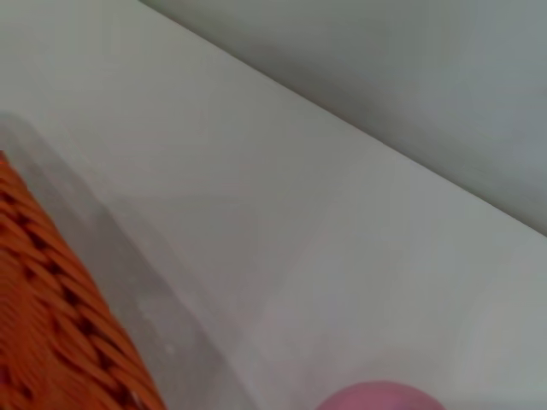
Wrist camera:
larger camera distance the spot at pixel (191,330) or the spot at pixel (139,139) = spot at pixel (139,139)
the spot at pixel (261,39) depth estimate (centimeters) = 34.1
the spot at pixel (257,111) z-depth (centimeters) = 32.8
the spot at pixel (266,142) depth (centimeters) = 31.4
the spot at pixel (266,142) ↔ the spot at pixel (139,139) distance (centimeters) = 7.4
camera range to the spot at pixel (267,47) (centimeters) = 34.4
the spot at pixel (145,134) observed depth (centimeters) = 30.6
